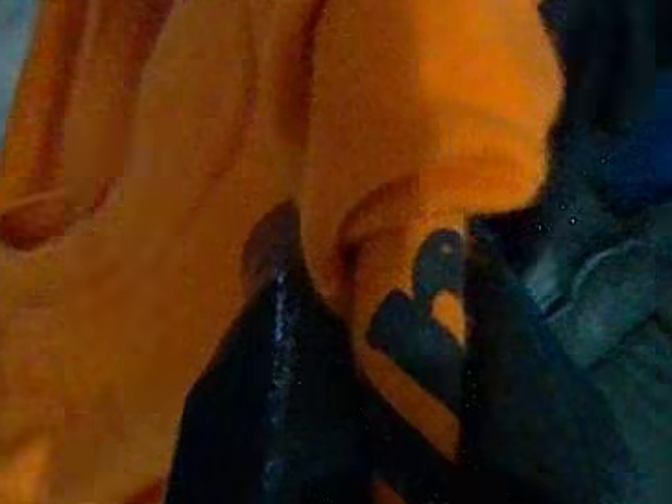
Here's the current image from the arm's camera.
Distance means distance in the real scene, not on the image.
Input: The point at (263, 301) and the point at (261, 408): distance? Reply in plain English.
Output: The point at (263, 301) and the point at (261, 408) are 1 cm apart.
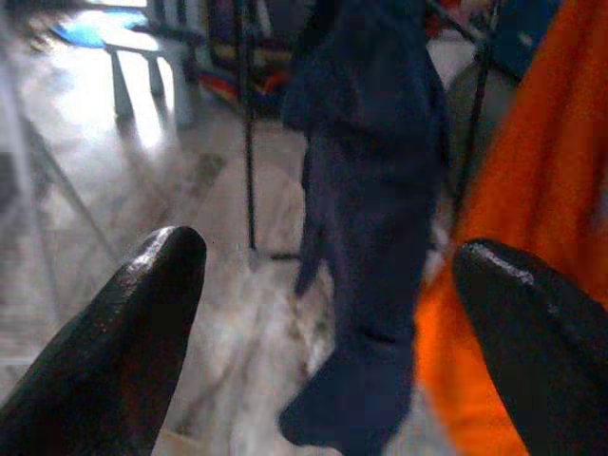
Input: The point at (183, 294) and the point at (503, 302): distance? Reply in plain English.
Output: The point at (183, 294) and the point at (503, 302) are 7 cm apart.
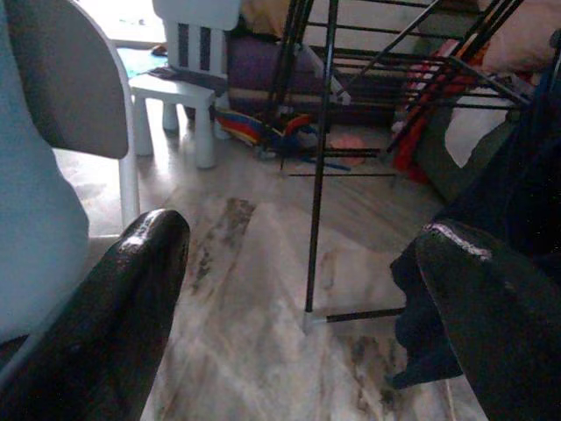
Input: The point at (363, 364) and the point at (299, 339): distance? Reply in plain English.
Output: The point at (363, 364) and the point at (299, 339) are 16 cm apart.
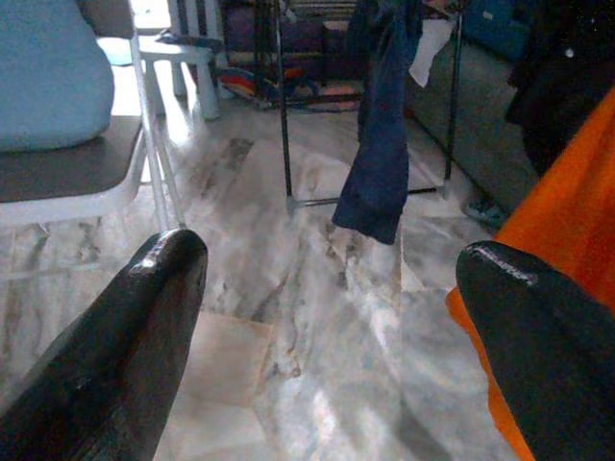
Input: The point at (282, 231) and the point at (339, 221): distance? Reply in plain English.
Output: The point at (282, 231) and the point at (339, 221) are 56 cm apart.
